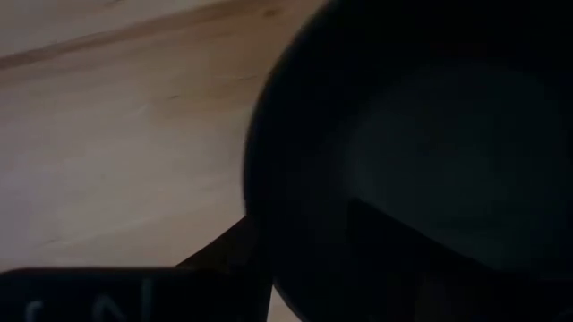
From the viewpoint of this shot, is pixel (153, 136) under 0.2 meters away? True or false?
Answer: True.
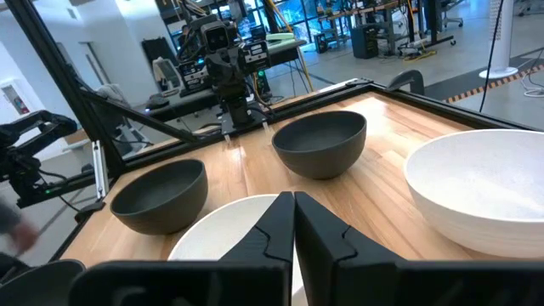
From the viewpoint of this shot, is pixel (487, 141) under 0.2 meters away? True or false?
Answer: False.
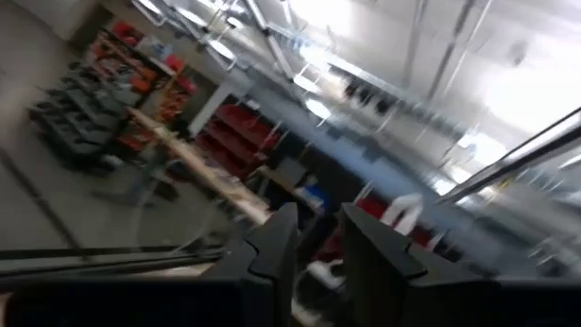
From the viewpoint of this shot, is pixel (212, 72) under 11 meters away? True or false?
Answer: True.
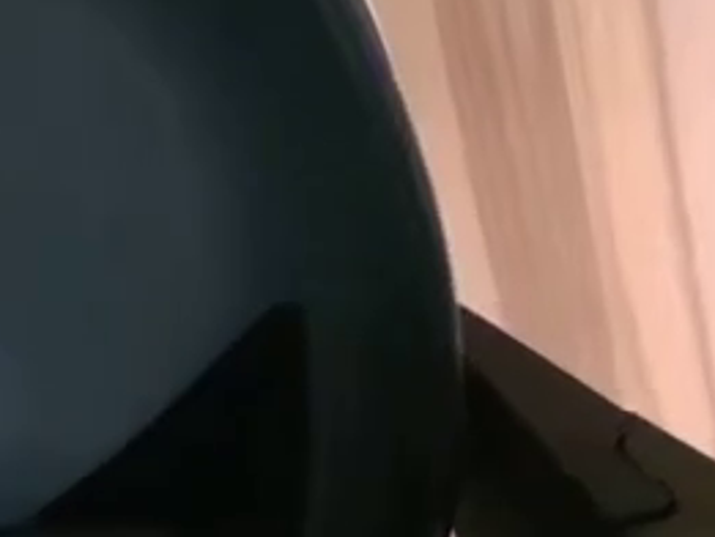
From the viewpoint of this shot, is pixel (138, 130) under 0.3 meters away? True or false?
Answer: True.
